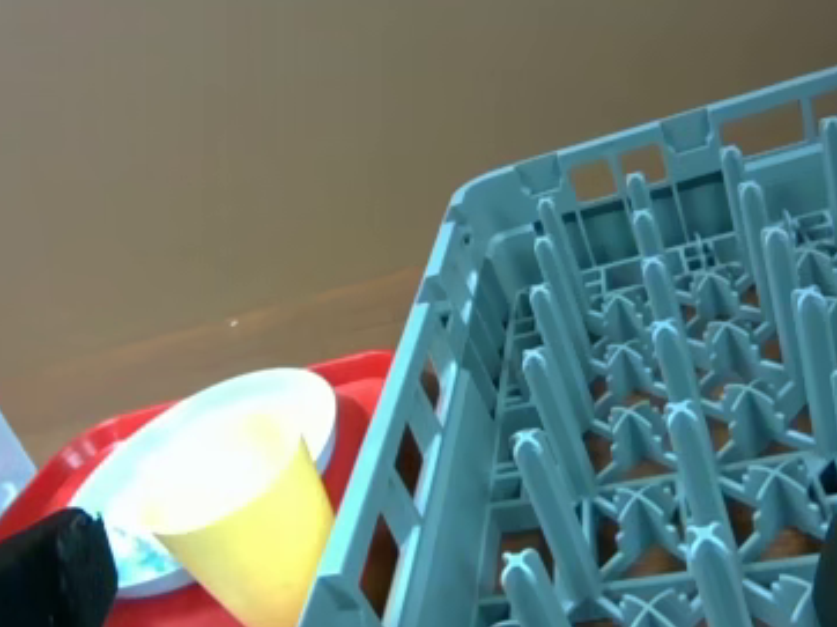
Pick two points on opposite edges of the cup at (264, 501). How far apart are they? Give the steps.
Actual size: about 6.7 cm
Edge pixels: (191, 571), (312, 457)
Size in the image = sqrt((312 - 191)^2 + (571 - 457)^2) = 166 px
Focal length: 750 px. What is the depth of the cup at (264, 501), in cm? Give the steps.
Depth = focal length * actual size / size in the image = 750 * 6.7 / 166 = 30.3 cm
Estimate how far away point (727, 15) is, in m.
0.54
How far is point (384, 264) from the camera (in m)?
0.68
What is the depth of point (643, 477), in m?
0.34
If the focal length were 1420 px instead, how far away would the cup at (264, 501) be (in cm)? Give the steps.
Depth = focal length * actual size / size in the image = 1420 * 6.7 / 166 = 57.3 cm
